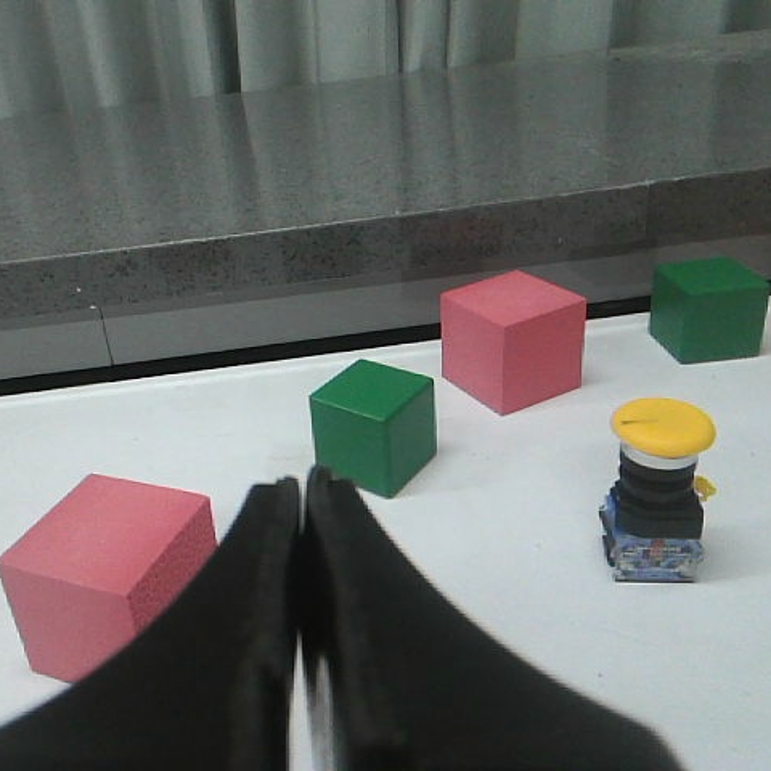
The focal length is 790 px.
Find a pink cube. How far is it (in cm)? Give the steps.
Location: (97, 569)
Opposite edges: (21, 637), (182, 491)
Span in the image = sqrt((182 - 21)**2 + (637 - 491)**2) = 217 px
Physical span ~ 8.5 cm
Depth = focal length * physical span / span in the image = 790 * 8.5 / 217 = 30.9 cm
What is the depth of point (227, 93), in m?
1.11
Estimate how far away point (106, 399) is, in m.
0.53
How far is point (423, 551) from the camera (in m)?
0.37
